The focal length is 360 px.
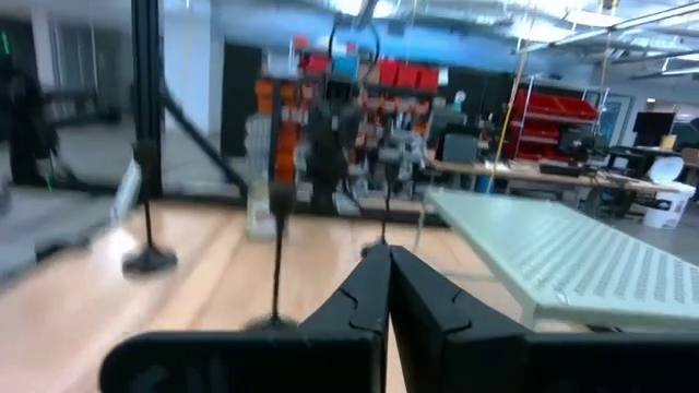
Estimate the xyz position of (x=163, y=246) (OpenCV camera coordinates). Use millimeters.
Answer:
(-292, 72, 544)

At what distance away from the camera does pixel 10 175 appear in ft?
2.293

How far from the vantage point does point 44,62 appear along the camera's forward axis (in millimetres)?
3716

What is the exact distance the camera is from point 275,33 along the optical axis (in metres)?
3.819

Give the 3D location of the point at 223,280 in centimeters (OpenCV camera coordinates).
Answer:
(-17.3, 10.7, 47.2)

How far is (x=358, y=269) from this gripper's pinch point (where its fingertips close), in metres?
0.022

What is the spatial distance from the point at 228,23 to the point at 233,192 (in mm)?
3716

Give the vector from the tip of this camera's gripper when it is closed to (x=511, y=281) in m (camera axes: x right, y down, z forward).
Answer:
(0.108, 0.042, 0.153)

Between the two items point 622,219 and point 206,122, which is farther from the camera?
point 206,122

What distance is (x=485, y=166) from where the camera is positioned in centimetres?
239.5

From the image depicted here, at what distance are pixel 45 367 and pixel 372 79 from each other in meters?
2.233

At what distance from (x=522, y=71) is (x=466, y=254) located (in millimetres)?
4074

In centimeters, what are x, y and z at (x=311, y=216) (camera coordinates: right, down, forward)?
(-8.7, 3.6, 75.7)

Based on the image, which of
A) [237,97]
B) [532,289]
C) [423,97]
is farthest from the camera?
[237,97]

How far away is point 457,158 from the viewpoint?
2.360m

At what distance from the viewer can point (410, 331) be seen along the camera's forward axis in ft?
0.257

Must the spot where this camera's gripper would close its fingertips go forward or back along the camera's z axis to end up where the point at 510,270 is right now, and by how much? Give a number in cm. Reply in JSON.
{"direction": "forward", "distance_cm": 16.6}

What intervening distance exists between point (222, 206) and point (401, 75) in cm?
185.2

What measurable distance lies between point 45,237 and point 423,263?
64.2 cm

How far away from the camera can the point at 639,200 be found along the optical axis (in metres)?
2.936

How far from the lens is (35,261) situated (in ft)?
1.495

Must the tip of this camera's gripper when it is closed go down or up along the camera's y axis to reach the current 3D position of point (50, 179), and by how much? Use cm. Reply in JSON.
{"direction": "up", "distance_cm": 6.0}

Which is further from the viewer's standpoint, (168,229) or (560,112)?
(560,112)

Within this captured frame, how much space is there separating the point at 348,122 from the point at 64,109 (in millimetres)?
651

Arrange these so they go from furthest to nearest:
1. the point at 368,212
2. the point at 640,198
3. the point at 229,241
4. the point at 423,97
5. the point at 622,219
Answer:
the point at 622,219 > the point at 640,198 > the point at 423,97 > the point at 368,212 > the point at 229,241

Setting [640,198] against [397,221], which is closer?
[397,221]

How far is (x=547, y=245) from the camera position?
1.139ft
